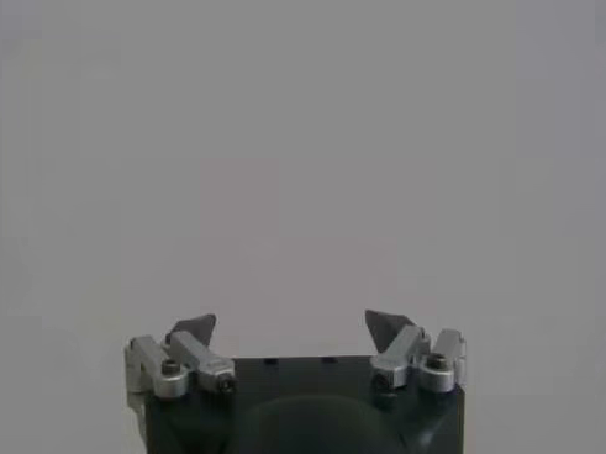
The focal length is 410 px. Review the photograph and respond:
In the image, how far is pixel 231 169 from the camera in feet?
1.388

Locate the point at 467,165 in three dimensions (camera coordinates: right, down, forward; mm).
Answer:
(149, -55, 379)

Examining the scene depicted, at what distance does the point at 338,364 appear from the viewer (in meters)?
0.159

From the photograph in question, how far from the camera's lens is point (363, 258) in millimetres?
378

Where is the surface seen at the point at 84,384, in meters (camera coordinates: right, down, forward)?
(-0.230, 0.166, 0.416)

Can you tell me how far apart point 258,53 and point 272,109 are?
0.203ft

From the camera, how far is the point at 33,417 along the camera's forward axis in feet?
1.388

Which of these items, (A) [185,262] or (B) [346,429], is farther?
(A) [185,262]

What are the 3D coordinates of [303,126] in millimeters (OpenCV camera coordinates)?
(0, -101, 415)

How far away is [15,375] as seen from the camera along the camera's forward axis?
42.9 cm

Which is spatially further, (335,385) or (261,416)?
(335,385)

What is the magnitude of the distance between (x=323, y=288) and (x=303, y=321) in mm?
37

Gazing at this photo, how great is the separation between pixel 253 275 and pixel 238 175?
0.343ft

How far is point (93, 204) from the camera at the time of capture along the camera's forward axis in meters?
0.433

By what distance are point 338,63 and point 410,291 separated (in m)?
0.236

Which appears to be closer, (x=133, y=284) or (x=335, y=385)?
(x=335, y=385)

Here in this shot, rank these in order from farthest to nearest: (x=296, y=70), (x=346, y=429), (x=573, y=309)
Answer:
1. (x=296, y=70)
2. (x=573, y=309)
3. (x=346, y=429)

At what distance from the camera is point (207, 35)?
435mm

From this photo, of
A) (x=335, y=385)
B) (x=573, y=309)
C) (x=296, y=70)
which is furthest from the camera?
(x=296, y=70)

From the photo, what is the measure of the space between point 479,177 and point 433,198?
46 mm

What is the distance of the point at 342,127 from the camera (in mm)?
405

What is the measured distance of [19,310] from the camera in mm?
431

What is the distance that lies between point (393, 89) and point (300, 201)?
0.140 meters
